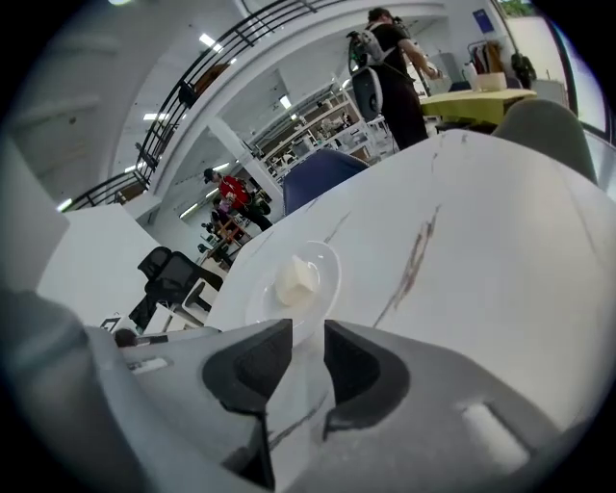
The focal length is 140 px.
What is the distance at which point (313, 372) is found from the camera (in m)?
0.093

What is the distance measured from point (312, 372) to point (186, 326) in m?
1.216

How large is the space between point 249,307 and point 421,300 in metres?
0.202

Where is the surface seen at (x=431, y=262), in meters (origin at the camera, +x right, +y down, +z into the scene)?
(0.097, 0.012, 0.095)

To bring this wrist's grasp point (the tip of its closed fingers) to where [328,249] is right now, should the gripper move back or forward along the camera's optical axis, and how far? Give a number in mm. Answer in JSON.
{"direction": "forward", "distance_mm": 70}

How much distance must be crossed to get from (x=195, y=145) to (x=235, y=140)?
0.968 m

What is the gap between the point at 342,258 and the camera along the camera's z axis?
0.524 feet

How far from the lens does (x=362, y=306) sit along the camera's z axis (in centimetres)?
10.9

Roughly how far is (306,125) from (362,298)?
275.5 centimetres

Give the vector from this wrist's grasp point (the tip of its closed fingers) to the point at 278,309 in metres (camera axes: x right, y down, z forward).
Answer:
(-0.029, 0.021, 0.055)

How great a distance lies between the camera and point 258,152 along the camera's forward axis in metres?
2.422

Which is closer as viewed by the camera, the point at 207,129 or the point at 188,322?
the point at 188,322

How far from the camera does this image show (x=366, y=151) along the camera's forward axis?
256.7 cm

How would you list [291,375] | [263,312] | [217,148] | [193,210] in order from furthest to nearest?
1. [193,210]
2. [217,148]
3. [263,312]
4. [291,375]

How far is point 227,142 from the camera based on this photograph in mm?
1979

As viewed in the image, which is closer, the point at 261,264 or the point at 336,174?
the point at 261,264

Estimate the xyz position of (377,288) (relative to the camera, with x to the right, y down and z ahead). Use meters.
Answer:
(0.057, 0.034, 0.112)

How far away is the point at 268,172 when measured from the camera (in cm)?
244.4

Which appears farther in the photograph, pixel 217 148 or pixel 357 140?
pixel 217 148

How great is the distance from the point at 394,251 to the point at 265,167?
2.874 meters

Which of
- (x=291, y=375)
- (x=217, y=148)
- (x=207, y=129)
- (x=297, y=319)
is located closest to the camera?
(x=291, y=375)

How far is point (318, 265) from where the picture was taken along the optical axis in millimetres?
174

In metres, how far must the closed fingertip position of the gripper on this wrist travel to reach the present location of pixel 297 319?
0.037

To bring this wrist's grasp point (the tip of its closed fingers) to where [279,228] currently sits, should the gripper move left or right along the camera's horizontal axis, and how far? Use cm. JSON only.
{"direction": "left", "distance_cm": 6.5}

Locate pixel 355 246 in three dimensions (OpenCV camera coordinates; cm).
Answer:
(5.2, 0.0, 15.9)

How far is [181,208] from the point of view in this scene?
11.661ft

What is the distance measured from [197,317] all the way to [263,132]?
2847 mm
